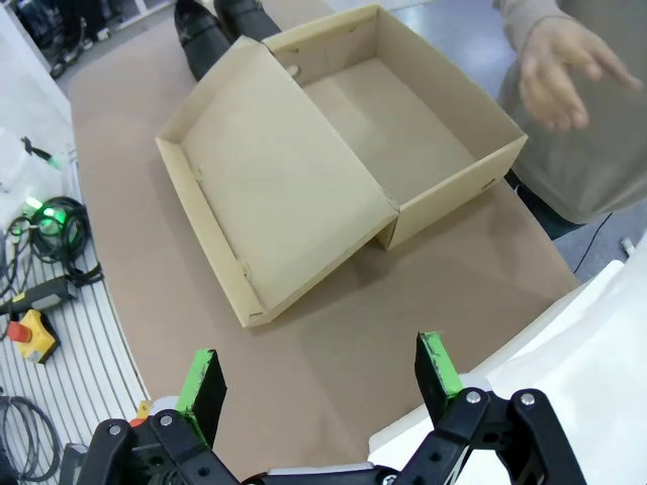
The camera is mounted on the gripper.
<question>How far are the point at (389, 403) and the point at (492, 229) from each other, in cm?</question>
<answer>28</answer>
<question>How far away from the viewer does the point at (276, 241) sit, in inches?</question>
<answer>17</answer>
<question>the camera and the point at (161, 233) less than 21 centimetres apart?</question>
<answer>no</answer>
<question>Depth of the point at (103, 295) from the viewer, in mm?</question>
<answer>611</answer>
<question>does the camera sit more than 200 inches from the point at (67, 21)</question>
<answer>no</answer>
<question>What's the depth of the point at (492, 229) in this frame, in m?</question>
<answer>0.48</answer>
